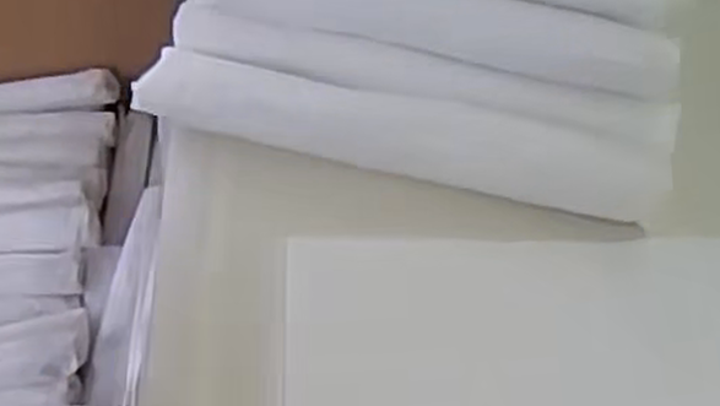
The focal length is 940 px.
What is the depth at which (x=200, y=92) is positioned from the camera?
1.824 feet

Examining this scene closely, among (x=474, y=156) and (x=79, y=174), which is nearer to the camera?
(x=474, y=156)

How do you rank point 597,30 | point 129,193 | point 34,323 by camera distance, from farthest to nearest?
1. point 129,193
2. point 34,323
3. point 597,30

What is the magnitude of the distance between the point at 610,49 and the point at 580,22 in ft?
0.075

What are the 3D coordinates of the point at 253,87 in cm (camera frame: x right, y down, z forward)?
(-6.2, -6.8, 55.5)

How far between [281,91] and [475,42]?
0.117m

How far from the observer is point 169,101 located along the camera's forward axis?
1.827 ft

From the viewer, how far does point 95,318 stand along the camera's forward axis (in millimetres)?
986

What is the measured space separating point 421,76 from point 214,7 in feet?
0.426

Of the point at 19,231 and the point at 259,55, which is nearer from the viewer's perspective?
the point at 259,55

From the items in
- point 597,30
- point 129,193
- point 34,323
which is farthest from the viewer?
point 129,193

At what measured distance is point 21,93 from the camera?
1.149 meters

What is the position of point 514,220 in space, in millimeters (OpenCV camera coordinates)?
(89, 9, 535)

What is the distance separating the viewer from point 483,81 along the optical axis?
0.540 metres

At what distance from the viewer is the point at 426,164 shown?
1.775 ft

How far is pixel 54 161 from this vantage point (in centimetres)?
107.4

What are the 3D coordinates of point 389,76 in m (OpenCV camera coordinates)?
(0.018, -0.074, 0.547)

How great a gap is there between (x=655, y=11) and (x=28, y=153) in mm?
791

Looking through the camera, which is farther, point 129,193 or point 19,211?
point 129,193

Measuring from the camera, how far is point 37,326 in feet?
3.116

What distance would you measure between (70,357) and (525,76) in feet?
1.893

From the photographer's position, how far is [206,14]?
559 mm

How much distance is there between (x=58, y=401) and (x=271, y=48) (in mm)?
502
